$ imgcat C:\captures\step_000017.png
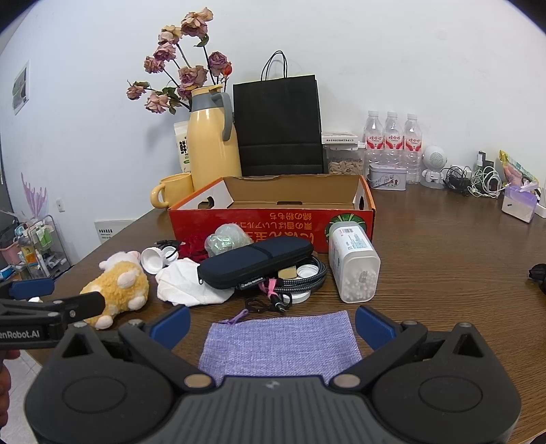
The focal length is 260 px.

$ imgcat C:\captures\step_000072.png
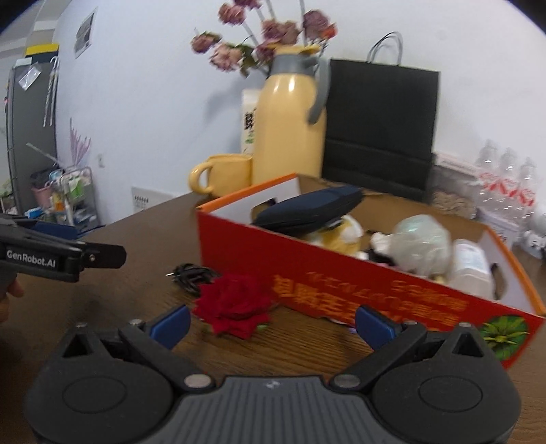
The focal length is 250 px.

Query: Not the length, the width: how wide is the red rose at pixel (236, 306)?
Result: about 59 millimetres
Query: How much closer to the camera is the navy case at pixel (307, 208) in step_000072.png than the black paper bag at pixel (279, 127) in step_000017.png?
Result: 462 millimetres
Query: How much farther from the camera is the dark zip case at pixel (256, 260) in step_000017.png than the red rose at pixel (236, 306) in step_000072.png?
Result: 100 millimetres
